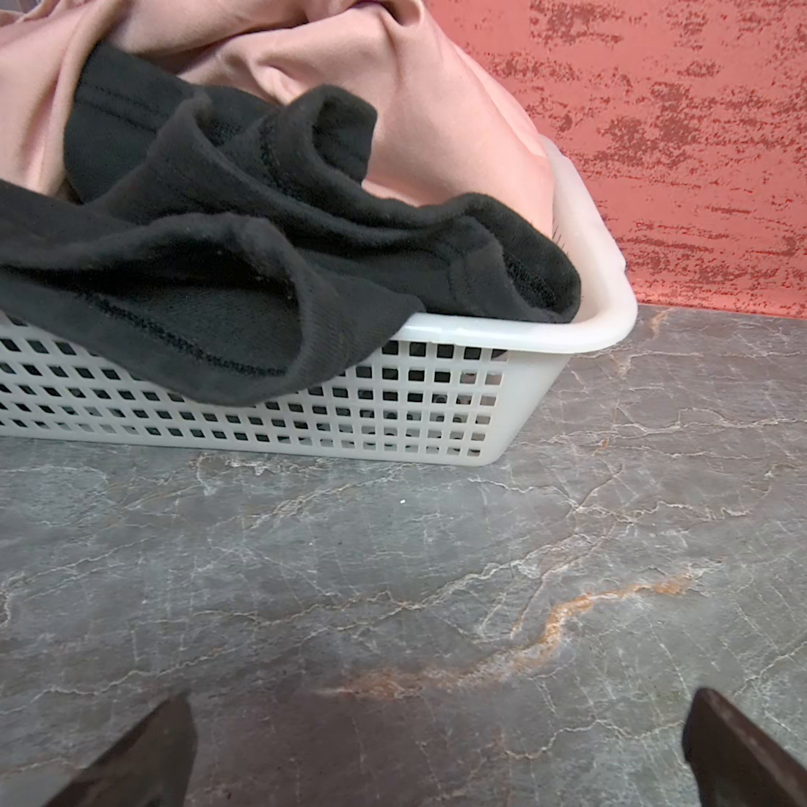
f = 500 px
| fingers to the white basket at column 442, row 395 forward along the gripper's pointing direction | 0.14 meters |
